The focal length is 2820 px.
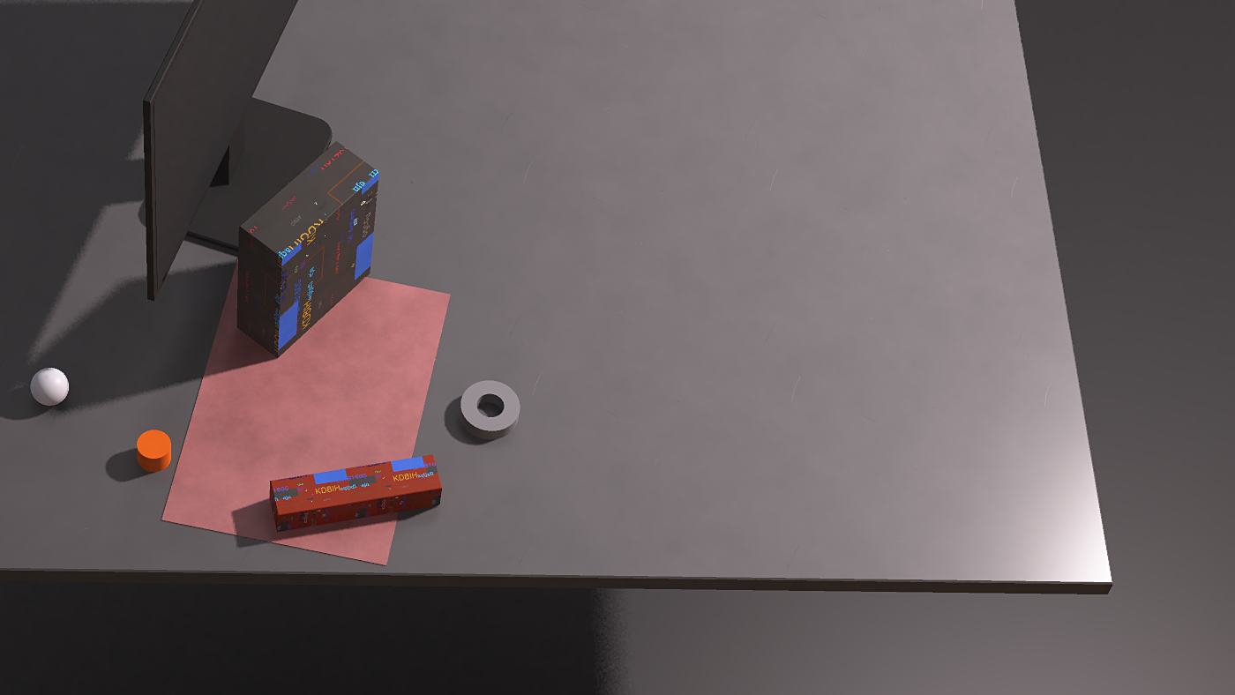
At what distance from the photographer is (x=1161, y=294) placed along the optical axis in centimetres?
467.2

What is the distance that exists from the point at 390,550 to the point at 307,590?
3.404 ft

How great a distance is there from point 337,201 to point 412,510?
35.9 centimetres

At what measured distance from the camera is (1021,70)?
12.038ft

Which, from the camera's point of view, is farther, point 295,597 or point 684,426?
point 295,597

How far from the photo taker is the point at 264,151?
3.43m

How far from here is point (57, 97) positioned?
3.45 m

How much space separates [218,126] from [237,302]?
20.7cm

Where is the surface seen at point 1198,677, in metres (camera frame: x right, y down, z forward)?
(0.881, 0.501, 4.282)

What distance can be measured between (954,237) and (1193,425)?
1178mm

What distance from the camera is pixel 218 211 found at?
132.87 inches

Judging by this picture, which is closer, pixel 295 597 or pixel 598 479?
pixel 598 479

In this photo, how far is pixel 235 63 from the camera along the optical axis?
10.433ft

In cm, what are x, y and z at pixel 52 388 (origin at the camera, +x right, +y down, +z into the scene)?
(-63.7, 4.6, 318.1)

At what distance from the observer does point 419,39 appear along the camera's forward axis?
357.2 cm

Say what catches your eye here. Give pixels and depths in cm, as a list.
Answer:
- cylinder [153,451]: 316.3 cm
- monitor [218,130]: 320.2 cm

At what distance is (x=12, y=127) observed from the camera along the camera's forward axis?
11.215ft
